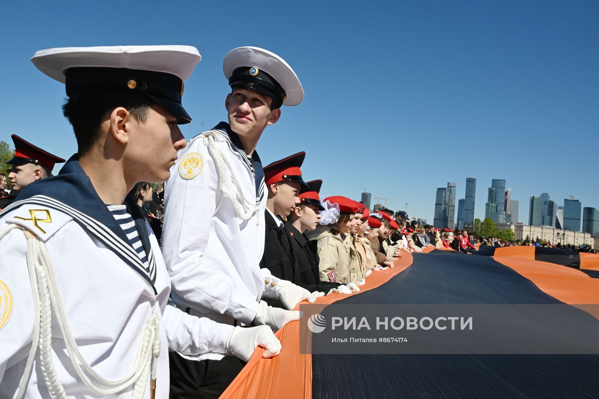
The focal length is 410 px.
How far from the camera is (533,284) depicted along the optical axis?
10.8 feet

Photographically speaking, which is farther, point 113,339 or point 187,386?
point 187,386

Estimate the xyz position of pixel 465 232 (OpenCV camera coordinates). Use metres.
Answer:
(8.63, 1.71, 21.33)

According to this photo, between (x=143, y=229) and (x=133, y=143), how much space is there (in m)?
0.33

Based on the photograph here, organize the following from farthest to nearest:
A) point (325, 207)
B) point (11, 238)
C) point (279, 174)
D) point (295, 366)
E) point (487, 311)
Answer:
1. point (325, 207)
2. point (279, 174)
3. point (487, 311)
4. point (295, 366)
5. point (11, 238)

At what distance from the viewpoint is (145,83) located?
139 cm

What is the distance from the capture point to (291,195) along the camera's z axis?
4.23 m

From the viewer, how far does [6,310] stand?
3.12 ft

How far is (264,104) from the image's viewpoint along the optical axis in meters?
2.61

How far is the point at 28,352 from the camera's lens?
1024 millimetres

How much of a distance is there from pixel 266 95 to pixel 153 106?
4.21ft

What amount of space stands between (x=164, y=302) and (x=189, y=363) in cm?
59

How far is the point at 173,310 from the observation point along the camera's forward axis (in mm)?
1772

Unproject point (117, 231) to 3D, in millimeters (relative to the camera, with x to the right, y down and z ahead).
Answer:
(-554, 96, 1248)

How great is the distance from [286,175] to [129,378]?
306cm

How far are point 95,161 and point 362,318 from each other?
151cm

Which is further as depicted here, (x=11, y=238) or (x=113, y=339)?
(x=113, y=339)

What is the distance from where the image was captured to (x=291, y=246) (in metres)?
3.74

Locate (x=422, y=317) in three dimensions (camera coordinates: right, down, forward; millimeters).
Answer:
(649, 626, 2172)

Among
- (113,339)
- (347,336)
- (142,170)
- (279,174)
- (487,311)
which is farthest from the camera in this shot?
(279,174)

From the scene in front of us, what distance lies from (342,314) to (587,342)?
3.79ft

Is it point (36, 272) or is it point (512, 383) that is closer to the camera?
point (36, 272)

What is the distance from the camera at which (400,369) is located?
1.64m
